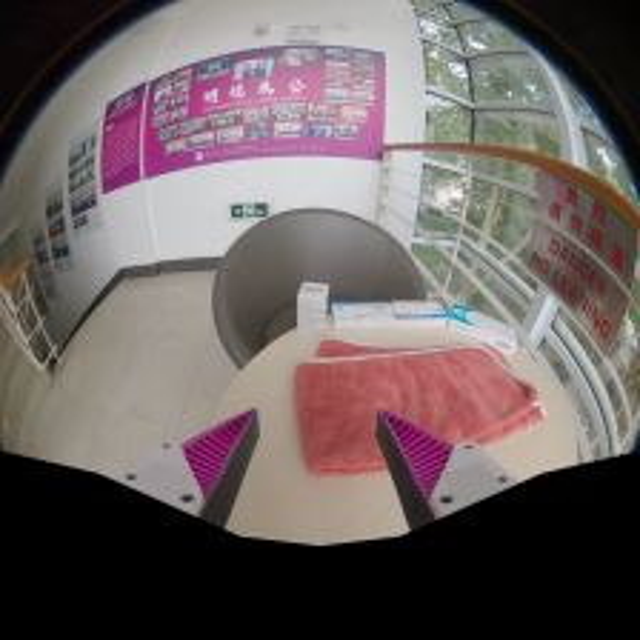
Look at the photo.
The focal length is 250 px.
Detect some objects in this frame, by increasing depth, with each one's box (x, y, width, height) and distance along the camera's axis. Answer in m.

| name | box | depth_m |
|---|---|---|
| red towel | [294, 340, 252, 134] | 0.289 |
| small white box | [297, 283, 32, 51] | 0.371 |
| toothpaste box | [449, 303, 68, 51] | 0.398 |
| small white box | [331, 300, 63, 29] | 0.425 |
| toothpaste box | [391, 300, 58, 29] | 0.436 |
| gray chair | [214, 209, 212, 160] | 0.922 |
| green exit sign | [231, 203, 38, 14] | 1.984 |

